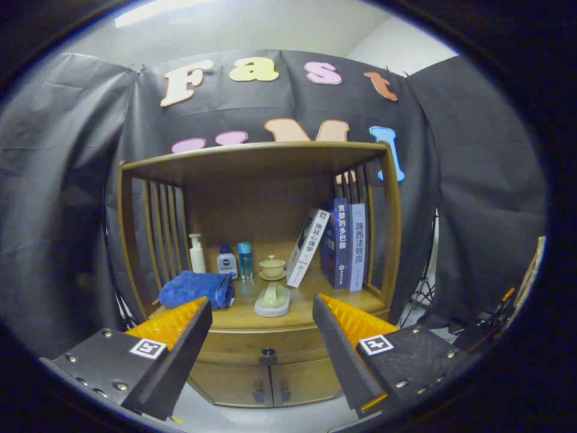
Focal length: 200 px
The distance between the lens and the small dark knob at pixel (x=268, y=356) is 304 millimetres.
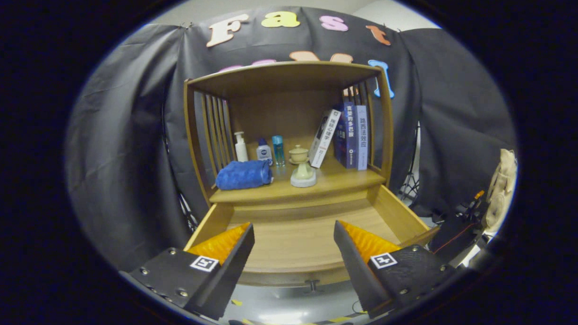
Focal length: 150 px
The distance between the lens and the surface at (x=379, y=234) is 323 millimetres.
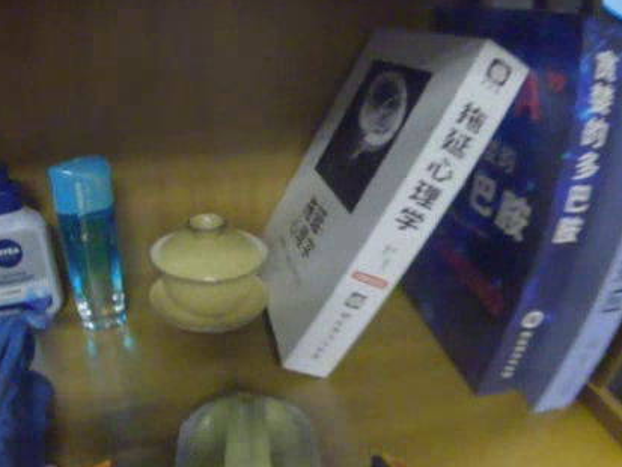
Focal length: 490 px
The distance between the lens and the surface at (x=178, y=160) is 382 millimetres.
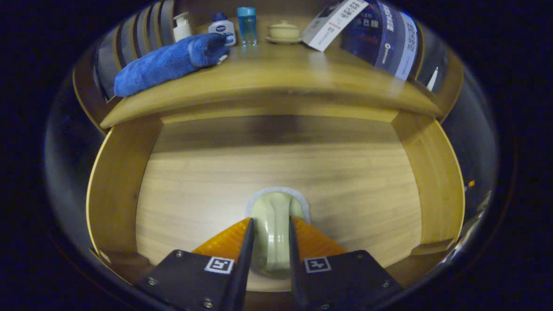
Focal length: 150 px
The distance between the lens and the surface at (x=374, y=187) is 190 millimetres.
